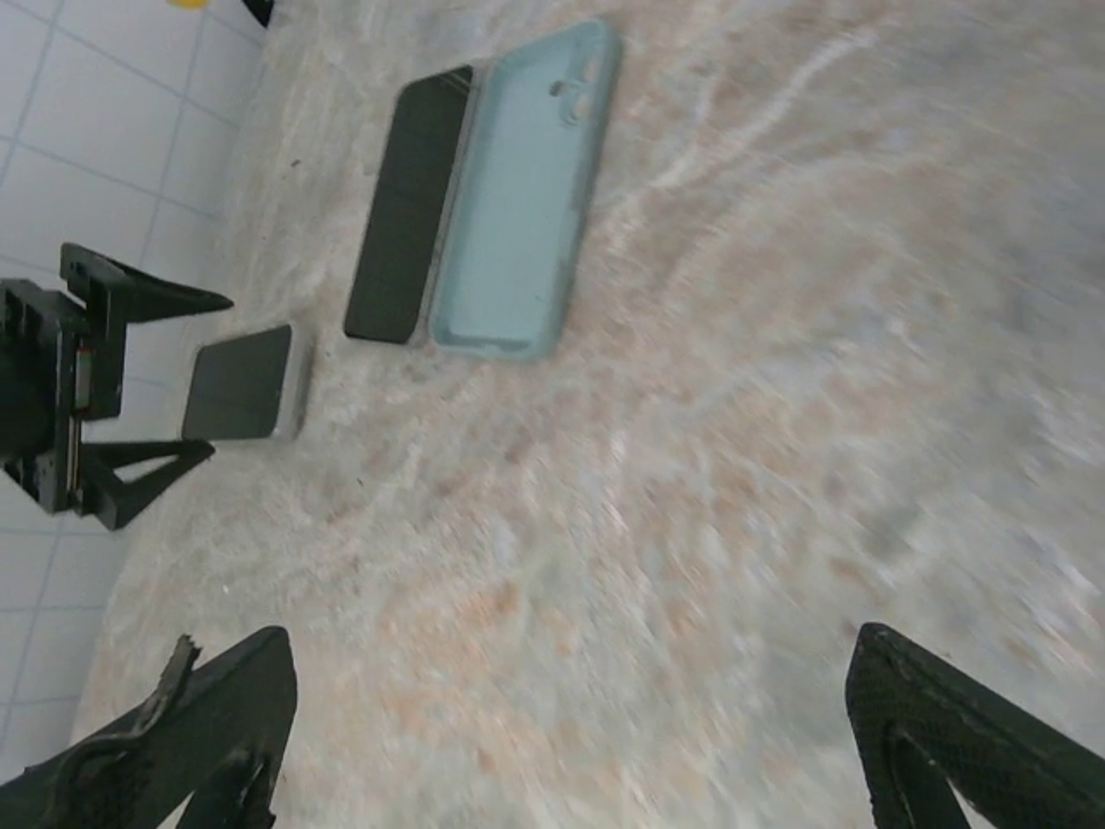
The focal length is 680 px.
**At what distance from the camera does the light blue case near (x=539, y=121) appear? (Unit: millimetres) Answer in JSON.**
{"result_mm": 312}

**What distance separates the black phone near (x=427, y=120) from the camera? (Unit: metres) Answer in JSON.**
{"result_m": 0.354}

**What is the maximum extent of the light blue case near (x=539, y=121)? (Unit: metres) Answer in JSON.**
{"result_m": 0.155}

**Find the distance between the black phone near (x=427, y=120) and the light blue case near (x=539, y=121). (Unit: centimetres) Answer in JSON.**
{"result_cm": 7.6}

